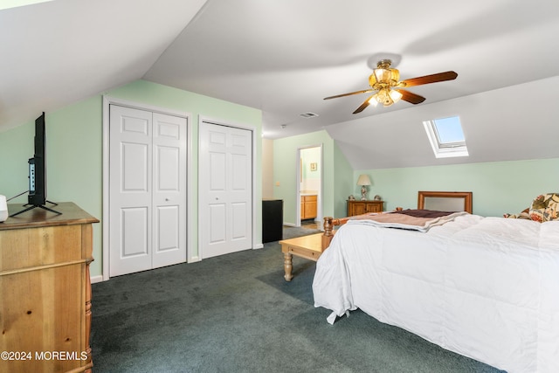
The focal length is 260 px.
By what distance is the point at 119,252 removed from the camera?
122 inches

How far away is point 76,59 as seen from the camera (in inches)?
64.3

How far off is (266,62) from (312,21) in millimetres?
777

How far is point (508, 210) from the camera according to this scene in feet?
14.1

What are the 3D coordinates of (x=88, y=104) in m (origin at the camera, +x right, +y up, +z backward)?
(-2.11, 0.91, -2.88)

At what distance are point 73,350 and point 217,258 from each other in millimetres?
2500

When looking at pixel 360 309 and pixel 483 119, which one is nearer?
pixel 360 309

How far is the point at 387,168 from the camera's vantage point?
5770 mm

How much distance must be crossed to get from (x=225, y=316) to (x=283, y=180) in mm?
4875

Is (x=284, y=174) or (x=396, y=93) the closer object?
(x=396, y=93)

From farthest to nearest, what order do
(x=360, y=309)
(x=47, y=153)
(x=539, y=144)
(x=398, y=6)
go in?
(x=539, y=144), (x=47, y=153), (x=360, y=309), (x=398, y=6)

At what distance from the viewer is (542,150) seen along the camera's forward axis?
3.89 metres

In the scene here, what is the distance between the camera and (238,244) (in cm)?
421

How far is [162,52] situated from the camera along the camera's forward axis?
100 inches

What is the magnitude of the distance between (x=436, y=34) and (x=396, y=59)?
0.47 metres

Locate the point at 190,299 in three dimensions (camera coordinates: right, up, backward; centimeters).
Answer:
(-84, -106, -245)

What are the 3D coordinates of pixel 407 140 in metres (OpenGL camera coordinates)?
(2.40, 0.87, -4.89)

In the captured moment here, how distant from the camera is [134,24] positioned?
1.68 metres

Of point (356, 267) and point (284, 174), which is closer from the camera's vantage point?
point (356, 267)

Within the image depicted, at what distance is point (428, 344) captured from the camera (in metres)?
1.74

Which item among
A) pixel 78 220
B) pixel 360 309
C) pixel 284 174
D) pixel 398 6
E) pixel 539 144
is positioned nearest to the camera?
pixel 78 220

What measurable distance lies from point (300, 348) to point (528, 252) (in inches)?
56.9

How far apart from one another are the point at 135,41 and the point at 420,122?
14.1 ft
